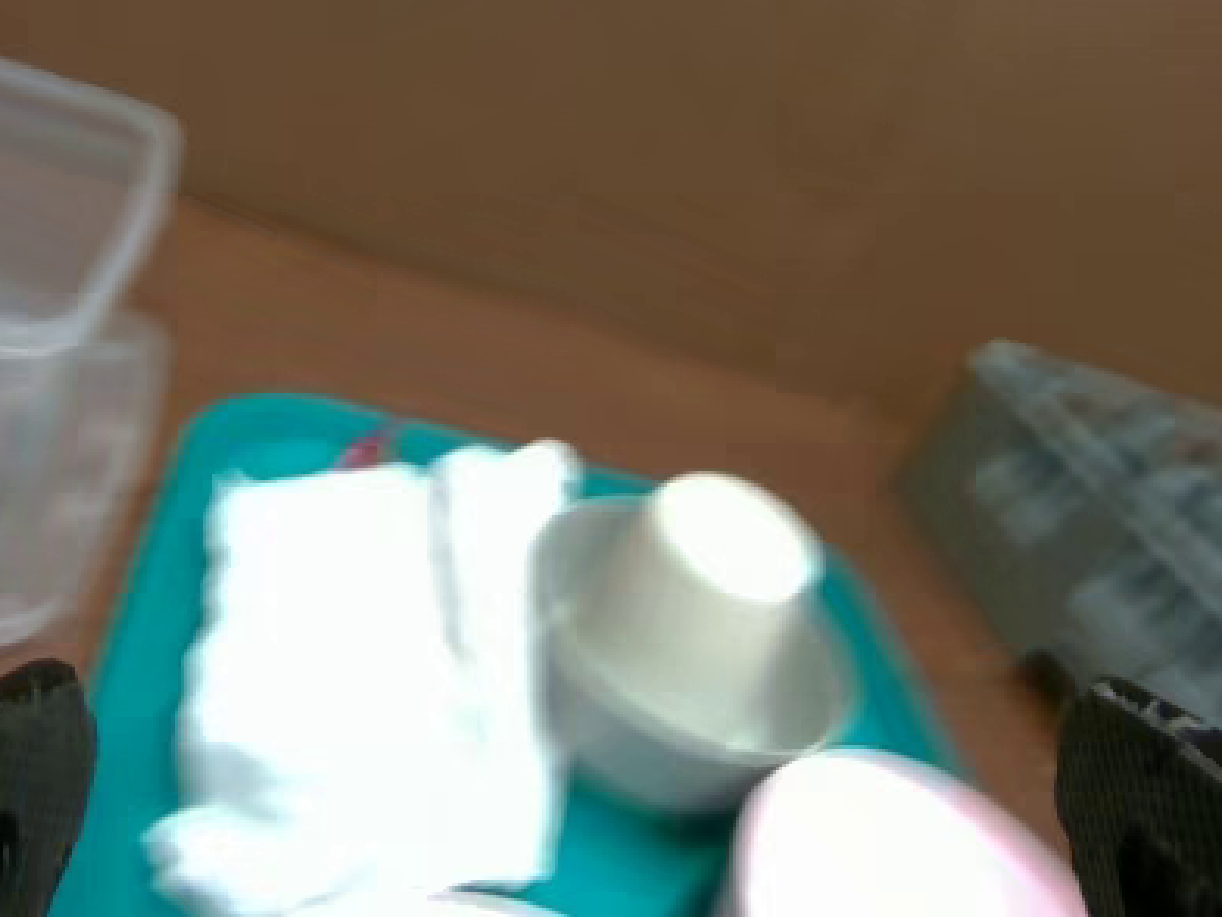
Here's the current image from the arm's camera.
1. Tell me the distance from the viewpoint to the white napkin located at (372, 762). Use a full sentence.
The white napkin located at (372, 762) appears at a camera distance of 11.2 in.
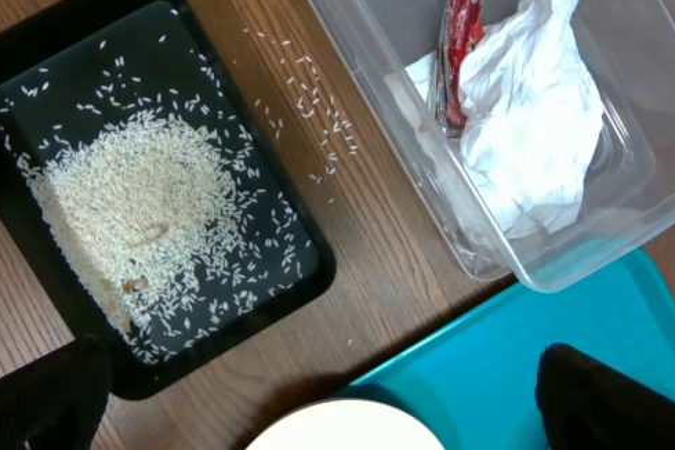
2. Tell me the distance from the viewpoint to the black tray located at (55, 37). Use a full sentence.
The black tray located at (55, 37) appears at a camera distance of 12.9 in.
